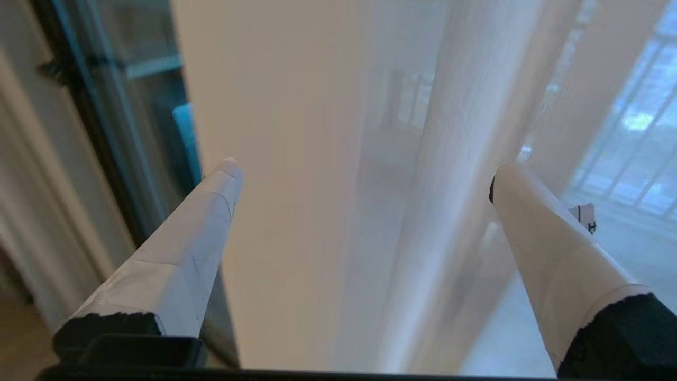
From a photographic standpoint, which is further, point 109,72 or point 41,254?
point 41,254

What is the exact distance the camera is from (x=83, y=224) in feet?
3.45

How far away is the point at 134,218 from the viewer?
105.7 centimetres

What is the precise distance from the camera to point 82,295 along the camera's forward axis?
1.36m

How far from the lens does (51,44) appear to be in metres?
0.76

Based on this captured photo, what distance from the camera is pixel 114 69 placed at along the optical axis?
83.5 cm

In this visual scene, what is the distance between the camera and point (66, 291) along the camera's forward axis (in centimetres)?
131.0

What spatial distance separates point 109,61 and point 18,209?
2.031 ft

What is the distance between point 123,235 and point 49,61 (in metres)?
0.59

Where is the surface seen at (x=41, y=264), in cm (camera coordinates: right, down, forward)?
(-106.7, 24.7, 121.3)

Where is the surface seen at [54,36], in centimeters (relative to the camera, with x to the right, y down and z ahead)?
(-63.5, -35.4, 75.2)

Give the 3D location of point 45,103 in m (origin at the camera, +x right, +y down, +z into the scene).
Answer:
(-0.738, -0.231, 0.847)

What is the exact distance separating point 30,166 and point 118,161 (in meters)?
0.38

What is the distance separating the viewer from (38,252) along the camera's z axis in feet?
3.82

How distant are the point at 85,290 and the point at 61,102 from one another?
2.797 feet

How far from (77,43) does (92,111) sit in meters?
0.16

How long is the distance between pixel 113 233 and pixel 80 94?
0.50 meters

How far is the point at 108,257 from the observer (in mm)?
1159

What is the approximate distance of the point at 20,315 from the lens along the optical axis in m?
1.46
